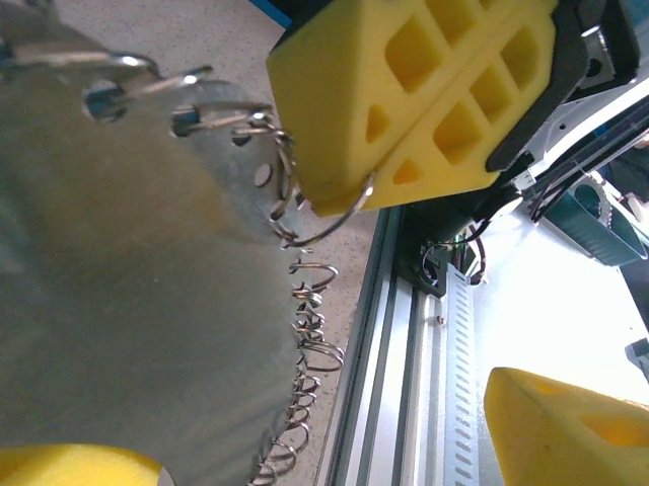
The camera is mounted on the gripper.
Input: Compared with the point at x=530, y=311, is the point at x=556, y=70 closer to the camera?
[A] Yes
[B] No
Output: [A]
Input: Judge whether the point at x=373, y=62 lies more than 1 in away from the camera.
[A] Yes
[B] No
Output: [A]
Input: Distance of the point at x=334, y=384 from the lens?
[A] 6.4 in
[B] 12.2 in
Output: [B]
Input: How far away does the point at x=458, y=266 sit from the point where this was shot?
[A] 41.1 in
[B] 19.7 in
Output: [B]
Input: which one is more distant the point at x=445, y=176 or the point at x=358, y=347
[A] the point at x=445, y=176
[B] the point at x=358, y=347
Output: [B]
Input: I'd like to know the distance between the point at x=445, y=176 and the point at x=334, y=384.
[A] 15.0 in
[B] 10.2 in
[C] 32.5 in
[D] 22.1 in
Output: [B]
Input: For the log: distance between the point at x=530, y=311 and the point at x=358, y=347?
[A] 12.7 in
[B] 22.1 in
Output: [A]
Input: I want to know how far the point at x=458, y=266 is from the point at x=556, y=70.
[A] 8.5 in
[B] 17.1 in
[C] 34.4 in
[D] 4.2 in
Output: [B]
